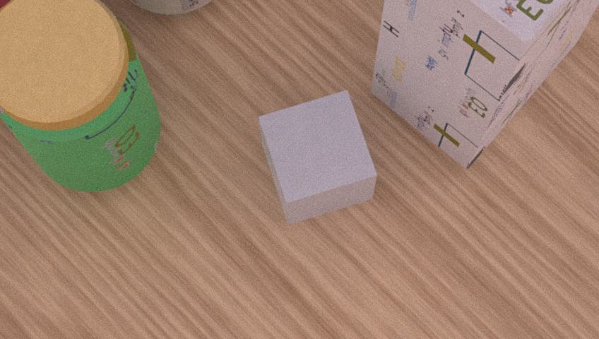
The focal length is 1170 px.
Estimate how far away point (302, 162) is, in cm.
55.6
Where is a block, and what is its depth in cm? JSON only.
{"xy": [318, 157], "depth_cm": 55.7}
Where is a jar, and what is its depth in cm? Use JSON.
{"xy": [76, 92], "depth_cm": 49.5}
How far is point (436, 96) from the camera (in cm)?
54.8
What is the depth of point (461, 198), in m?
0.60
